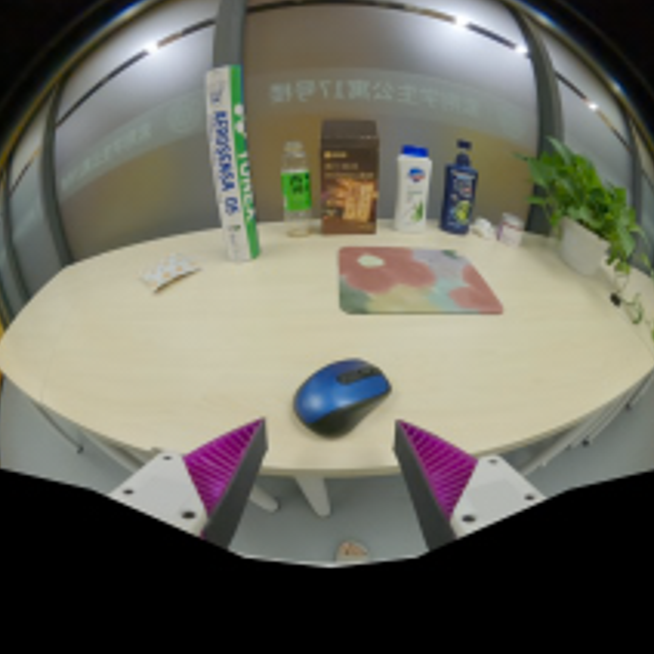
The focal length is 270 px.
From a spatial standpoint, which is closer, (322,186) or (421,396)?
(421,396)

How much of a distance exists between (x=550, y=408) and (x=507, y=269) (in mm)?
332

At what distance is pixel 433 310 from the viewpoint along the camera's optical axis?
352 mm

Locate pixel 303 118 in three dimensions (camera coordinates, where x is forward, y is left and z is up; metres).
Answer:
(0.552, 0.063, 0.549)

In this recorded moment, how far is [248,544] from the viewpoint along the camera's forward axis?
66.0cm

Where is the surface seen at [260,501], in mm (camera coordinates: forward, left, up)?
(663, 199, -520)

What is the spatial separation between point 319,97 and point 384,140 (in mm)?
216

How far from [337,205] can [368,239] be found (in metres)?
0.097

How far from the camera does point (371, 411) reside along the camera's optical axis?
241 millimetres

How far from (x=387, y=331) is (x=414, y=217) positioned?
35.1 centimetres

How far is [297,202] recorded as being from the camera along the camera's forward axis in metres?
0.511

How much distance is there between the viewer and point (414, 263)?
454 mm

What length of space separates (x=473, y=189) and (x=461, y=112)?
29.5 centimetres

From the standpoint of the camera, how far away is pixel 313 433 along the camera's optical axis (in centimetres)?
23.0

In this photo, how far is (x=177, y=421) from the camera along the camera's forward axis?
0.236m

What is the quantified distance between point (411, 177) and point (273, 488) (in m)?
1.040

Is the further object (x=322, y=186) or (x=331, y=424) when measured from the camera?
(x=322, y=186)

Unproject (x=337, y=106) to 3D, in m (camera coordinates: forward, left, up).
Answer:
(0.527, -0.026, 0.576)

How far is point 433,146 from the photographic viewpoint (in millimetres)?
587

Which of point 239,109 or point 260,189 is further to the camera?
point 260,189

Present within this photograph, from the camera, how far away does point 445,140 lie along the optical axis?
1.867ft

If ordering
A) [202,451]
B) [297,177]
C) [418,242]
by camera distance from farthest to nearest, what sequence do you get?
[418,242]
[297,177]
[202,451]

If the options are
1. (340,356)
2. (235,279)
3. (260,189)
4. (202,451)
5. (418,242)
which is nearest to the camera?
(202,451)
